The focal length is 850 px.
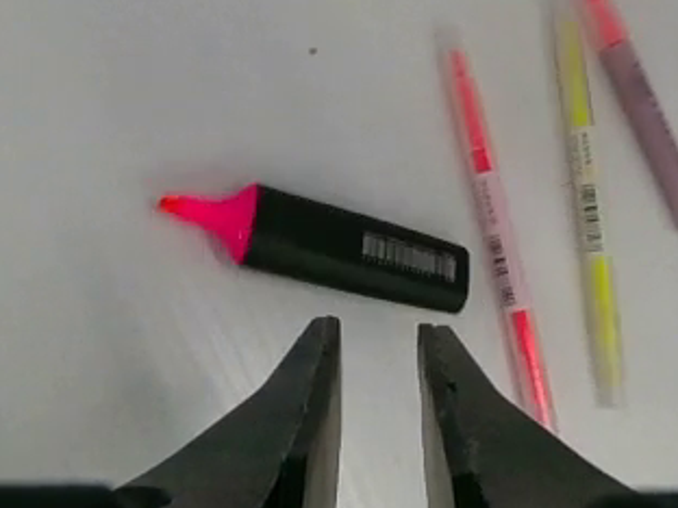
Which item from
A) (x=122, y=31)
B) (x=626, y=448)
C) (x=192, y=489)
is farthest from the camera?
(x=626, y=448)

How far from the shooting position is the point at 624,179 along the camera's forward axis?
1.020 feet

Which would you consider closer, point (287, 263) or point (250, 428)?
point (250, 428)

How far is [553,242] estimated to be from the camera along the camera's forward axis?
0.972 ft

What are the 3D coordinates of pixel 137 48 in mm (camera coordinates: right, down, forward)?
(-62, -64, 265)

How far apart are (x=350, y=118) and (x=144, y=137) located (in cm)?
6.7

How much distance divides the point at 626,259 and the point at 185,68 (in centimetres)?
16.9

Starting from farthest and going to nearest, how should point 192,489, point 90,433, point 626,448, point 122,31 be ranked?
point 626,448
point 122,31
point 90,433
point 192,489

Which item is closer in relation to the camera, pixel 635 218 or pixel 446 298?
pixel 446 298

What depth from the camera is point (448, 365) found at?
12.4 centimetres

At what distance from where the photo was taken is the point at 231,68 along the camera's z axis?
0.895ft

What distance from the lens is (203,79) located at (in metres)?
0.27

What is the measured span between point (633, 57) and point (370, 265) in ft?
0.46

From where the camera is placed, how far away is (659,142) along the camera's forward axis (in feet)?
1.02

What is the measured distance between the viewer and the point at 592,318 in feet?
0.97

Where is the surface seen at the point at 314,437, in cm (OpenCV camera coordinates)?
(-0.3, 2.1, 9.6)

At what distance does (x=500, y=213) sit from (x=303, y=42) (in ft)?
0.29

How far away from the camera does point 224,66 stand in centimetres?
27.2

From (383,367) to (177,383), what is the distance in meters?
0.06

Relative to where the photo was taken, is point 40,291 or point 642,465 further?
point 642,465

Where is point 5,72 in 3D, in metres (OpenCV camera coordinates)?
(-0.097, -0.053, 0.252)

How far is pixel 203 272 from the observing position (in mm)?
259

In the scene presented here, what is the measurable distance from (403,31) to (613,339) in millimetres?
131
